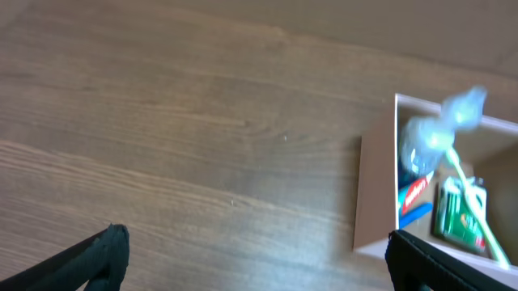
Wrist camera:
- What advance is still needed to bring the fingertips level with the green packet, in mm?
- around 189 mm
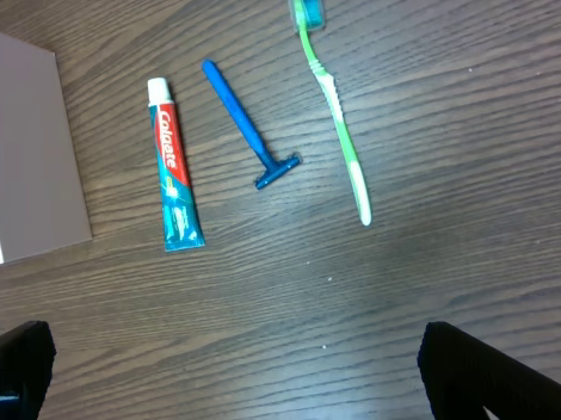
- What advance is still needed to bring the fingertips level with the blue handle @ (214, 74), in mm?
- around 258 mm
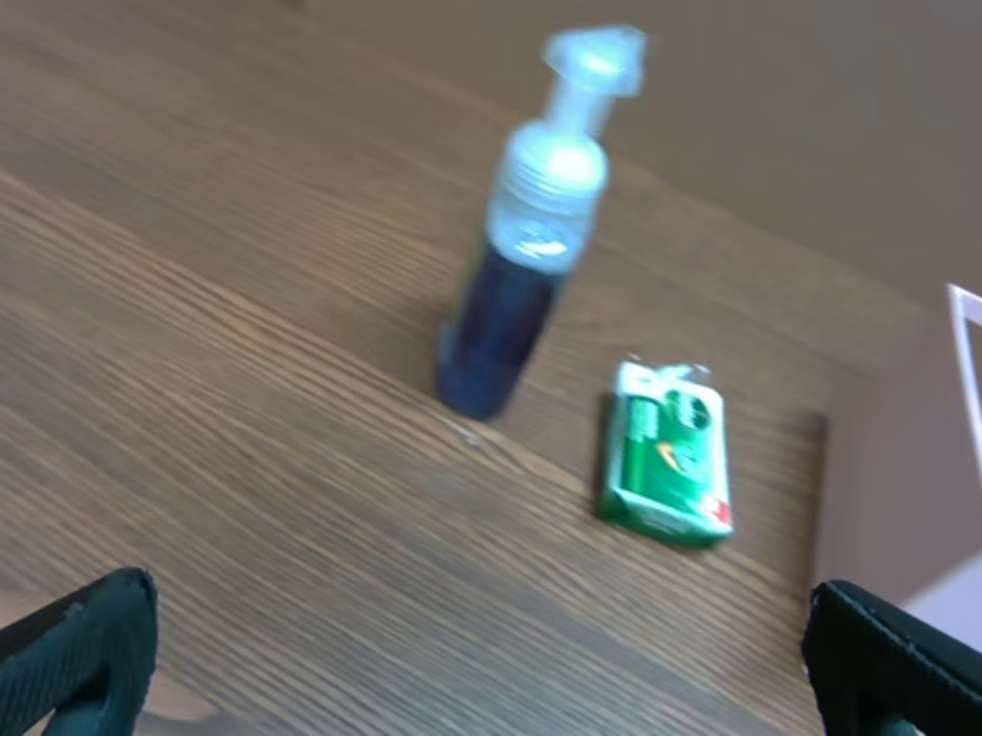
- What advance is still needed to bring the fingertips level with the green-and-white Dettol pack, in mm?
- around 162 mm
